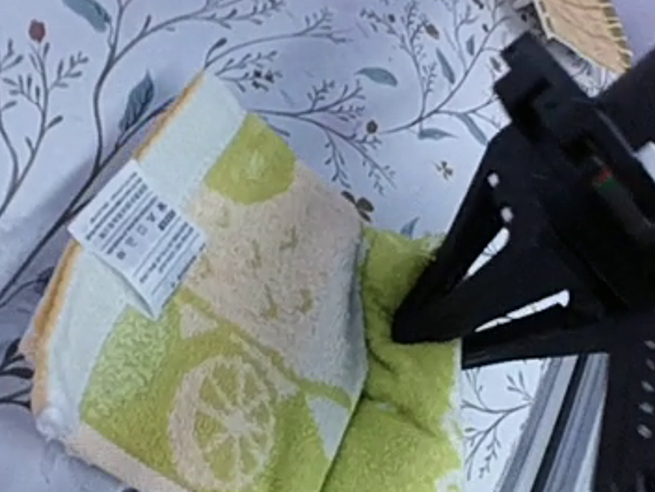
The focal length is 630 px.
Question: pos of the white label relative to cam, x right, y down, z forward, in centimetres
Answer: (-5.4, -1.3, 16.8)

